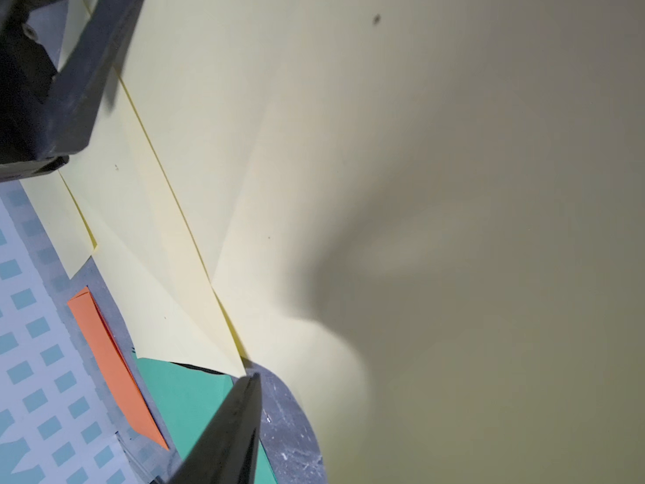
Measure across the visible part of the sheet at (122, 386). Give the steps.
Actual size ≈ 20.6 cm
Opposite edges: (76, 294), (149, 438)
Size in pixels = √((149 − 76)² + (438 − 294)²) = 161 px
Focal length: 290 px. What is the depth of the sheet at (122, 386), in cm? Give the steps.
Depth = focal length × actual size / size in pixels = 290 × 20.6 / 161 = 37.1 cm
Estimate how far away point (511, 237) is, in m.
0.061
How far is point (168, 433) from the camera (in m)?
0.321
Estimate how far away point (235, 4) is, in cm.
8.2
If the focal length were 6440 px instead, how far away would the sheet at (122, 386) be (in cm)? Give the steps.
Depth = focal length × actual size / size in pixels = 6440 × 20.6 / 161 = 824.0 cm
